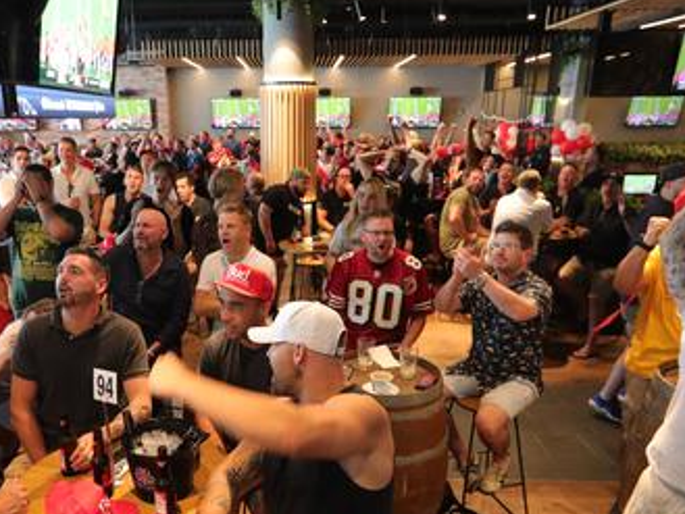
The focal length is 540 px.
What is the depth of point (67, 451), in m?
2.30
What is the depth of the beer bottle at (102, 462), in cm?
217.2
